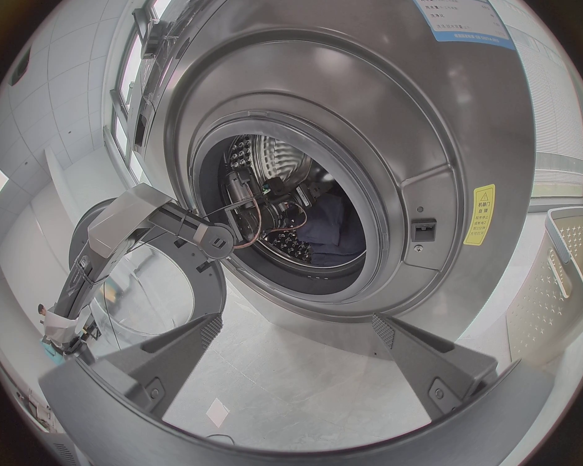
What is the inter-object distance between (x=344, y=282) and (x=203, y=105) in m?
0.33

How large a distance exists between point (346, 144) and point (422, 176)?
62 millimetres

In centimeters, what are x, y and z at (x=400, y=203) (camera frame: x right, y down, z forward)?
(8.9, -2.4, 11.6)

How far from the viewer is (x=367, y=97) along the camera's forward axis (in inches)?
3.17

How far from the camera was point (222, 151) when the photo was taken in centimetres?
22.4

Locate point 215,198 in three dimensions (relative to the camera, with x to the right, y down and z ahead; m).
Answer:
(-0.146, -0.067, 0.290)

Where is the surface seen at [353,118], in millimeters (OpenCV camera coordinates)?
(43, -82, 95)

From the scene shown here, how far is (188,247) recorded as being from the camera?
0.31 metres

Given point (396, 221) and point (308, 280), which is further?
point (308, 280)

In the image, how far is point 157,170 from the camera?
0.937 ft

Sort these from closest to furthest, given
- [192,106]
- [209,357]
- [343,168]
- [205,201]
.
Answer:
[343,168] < [192,106] < [205,201] < [209,357]

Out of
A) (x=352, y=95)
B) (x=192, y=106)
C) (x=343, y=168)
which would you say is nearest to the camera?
(x=352, y=95)

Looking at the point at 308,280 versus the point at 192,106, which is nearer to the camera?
the point at 192,106

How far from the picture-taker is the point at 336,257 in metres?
0.33

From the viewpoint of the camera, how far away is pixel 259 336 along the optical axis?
60.3 cm

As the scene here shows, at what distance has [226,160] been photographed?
0.830ft

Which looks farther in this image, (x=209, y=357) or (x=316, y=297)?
(x=209, y=357)

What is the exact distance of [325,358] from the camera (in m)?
0.43

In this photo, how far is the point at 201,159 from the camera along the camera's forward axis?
193mm

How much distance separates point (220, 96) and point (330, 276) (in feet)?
1.06

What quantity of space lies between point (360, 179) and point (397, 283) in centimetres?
13.6

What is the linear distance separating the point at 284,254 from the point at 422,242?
30.7 centimetres

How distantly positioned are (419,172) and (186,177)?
1.077ft
